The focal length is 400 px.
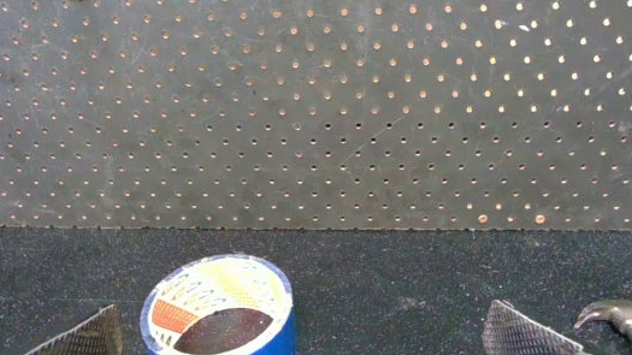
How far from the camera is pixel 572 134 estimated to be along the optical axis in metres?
0.33

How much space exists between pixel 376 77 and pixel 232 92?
0.12m

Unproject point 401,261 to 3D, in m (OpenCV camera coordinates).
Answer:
(0.072, 0.071, 0.334)

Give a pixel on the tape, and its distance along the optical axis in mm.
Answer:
(219, 326), 280 mm

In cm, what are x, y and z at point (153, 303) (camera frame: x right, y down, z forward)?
(-9.8, 7.6, 23.1)

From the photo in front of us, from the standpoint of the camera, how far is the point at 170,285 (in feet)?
0.81

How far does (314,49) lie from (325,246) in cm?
16.8

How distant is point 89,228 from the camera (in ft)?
1.29

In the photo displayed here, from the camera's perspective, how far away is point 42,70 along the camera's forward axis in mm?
329

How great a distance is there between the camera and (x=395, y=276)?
319 mm

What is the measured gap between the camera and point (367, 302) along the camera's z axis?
29.6 centimetres

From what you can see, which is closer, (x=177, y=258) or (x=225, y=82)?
(x=225, y=82)

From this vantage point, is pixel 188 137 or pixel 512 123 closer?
pixel 512 123

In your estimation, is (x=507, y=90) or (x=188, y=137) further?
(x=188, y=137)

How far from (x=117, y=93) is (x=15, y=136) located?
0.385 ft

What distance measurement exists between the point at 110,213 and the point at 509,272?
369mm

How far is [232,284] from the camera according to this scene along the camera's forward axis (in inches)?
11.11

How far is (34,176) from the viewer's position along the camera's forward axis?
0.37 meters

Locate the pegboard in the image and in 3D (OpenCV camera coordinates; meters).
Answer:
[341,111], at (0.020, -0.054, 0.328)
